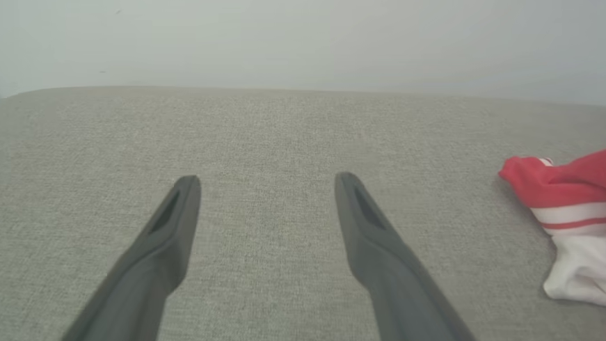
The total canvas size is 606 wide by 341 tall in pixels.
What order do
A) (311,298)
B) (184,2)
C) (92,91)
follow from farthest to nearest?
(184,2) → (92,91) → (311,298)

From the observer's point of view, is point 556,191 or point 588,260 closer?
point 588,260

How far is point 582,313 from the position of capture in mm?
183

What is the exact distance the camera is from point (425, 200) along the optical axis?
0.245 meters

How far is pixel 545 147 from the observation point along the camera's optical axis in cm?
31.1

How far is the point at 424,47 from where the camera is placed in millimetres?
565

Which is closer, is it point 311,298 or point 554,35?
point 311,298

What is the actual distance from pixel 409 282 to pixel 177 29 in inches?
23.73

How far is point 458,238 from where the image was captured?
218mm

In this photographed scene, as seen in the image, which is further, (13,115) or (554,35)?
(554,35)

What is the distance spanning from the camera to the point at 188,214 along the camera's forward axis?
0.089 m

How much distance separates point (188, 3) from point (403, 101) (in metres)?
0.383

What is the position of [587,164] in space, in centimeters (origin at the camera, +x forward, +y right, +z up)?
(20.5, 16.8, 0.4)

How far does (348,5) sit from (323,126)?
0.300m

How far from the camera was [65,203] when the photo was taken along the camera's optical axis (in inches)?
8.94

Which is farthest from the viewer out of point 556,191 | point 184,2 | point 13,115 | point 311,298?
point 184,2

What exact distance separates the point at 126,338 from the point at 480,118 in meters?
0.375

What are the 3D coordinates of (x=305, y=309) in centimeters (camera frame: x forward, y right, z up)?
(17.8, 0.1, -7.2)

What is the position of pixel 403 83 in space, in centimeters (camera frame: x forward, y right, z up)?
(60.3, 17.6, 15.3)

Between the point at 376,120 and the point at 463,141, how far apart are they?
81 millimetres

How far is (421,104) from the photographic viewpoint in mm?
386

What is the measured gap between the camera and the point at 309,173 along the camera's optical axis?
0.262 m
